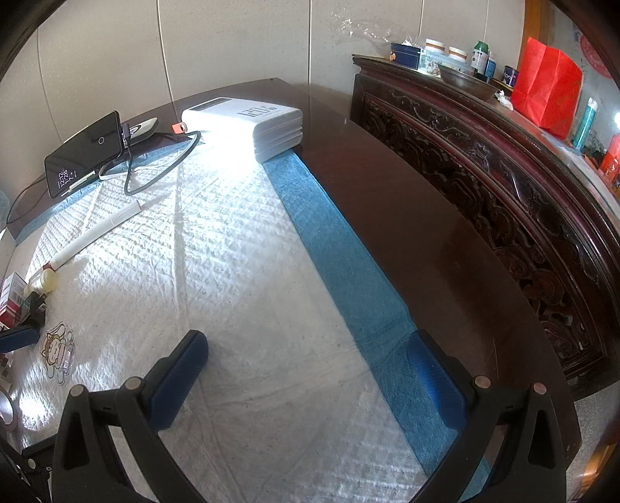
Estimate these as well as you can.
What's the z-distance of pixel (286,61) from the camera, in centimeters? About 48.1 centimeters
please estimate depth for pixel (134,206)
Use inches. About 6.6 inches
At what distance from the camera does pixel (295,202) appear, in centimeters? About 16.8 centimeters
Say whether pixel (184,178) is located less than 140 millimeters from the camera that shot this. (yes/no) No
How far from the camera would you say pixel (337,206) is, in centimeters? About 16.5 centimeters
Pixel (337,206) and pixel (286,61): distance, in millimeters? About 596 millimeters
